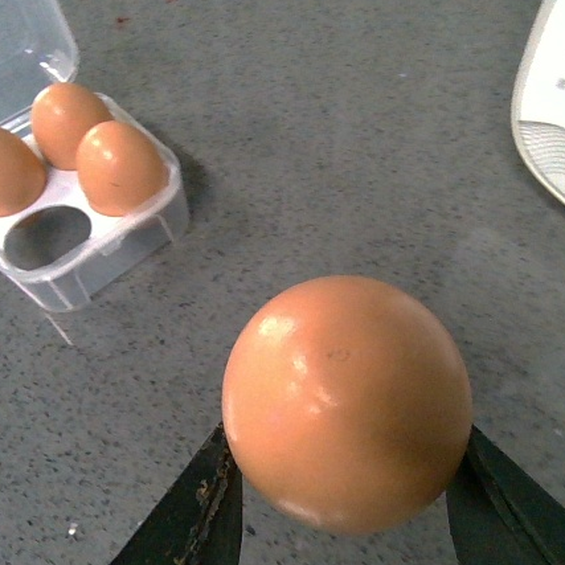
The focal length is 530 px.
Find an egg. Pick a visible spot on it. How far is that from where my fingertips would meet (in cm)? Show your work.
Where the fingertips would meet: at (329, 438), depth ≈ 10.0 cm
Egg: at (347, 400), depth ≈ 7.4 cm
Ahead = object depth − fingertip depth = 7.4 − 10.0 = -2.6 cm
Right of the fingertips ≈ 0.0 cm
Down from the fingertips ≈ -1.1 cm
Distance = √(ahead² + right² + down²) = √((-2.6)² + 0.0² + (-1.1)²) = 2.8 cm
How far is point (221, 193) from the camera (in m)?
0.30
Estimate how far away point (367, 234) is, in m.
0.28
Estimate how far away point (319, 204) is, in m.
0.30
